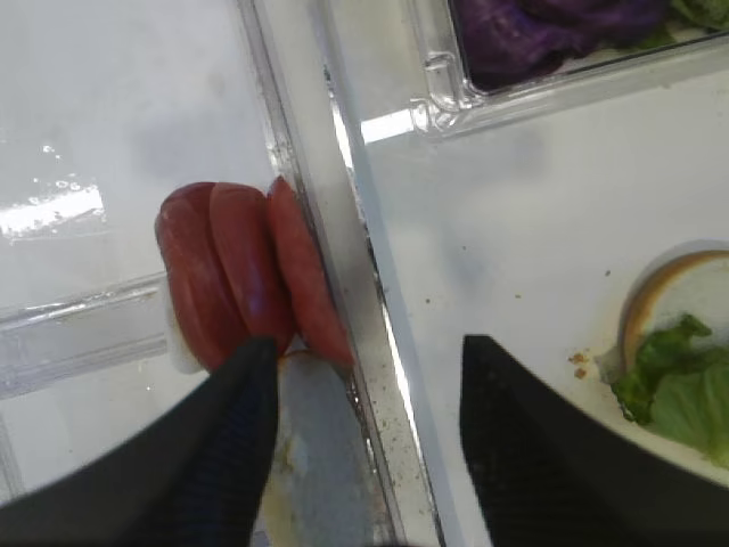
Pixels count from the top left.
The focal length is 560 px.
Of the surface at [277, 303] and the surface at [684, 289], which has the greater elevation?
the surface at [277, 303]
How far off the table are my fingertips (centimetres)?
14.0 cm
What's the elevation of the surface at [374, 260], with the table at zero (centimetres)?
0.0 cm
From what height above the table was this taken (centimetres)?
25.9 cm
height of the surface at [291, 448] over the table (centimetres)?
7.9 cm
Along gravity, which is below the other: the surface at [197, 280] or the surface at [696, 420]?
the surface at [696, 420]
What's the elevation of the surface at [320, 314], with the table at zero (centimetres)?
5.8 cm
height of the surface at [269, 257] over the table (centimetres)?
5.6 cm
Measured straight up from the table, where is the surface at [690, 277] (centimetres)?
1.6 cm
